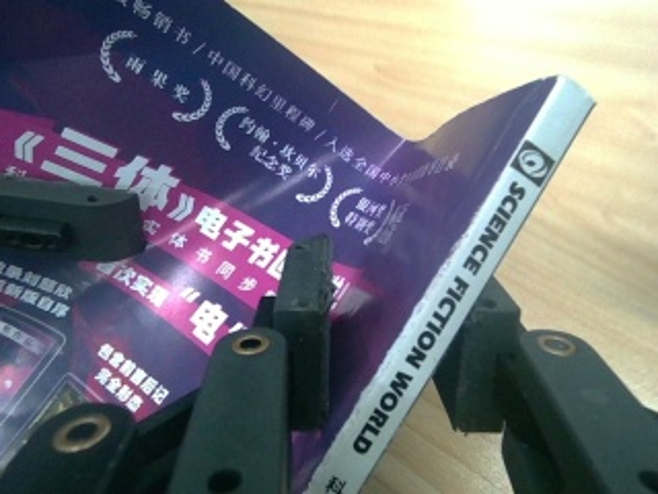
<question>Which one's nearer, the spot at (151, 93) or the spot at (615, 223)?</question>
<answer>spot at (151, 93)</answer>
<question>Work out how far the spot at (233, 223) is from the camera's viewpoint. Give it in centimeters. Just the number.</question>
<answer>14.9</answer>
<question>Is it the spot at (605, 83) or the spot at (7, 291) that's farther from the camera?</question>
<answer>spot at (605, 83)</answer>
